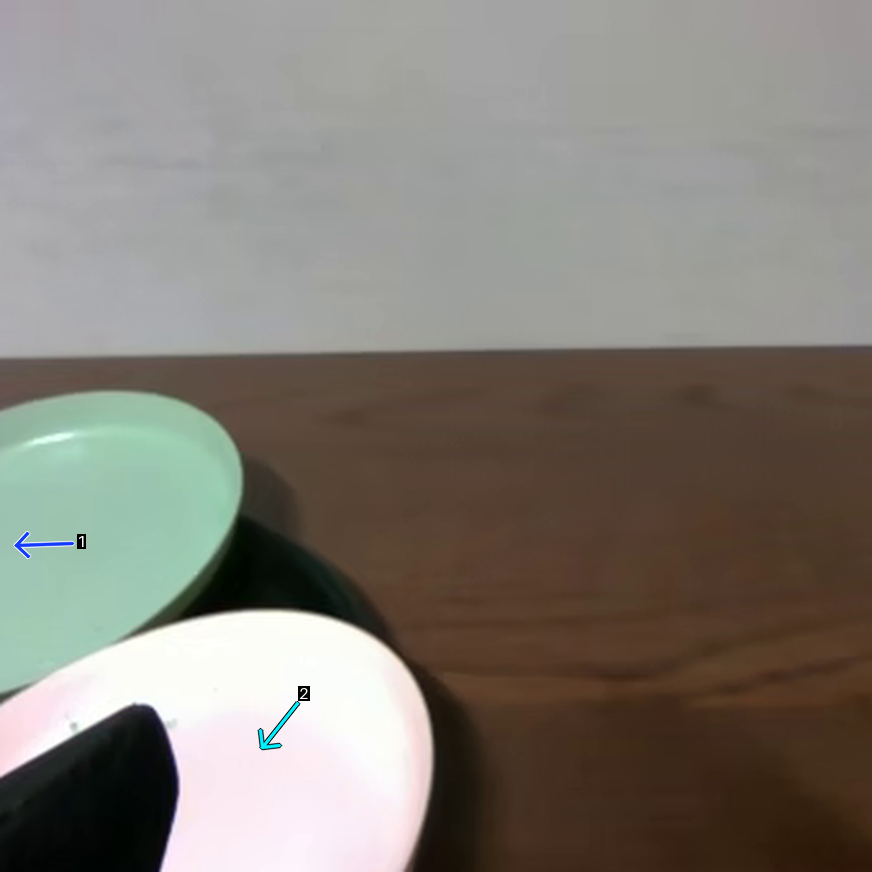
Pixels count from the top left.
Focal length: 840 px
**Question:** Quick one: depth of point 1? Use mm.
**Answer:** About 378mm

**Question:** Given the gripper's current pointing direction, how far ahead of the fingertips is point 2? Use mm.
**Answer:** About 154mm

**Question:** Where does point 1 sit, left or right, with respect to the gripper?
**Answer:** Left

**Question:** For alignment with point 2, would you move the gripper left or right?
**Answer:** Left

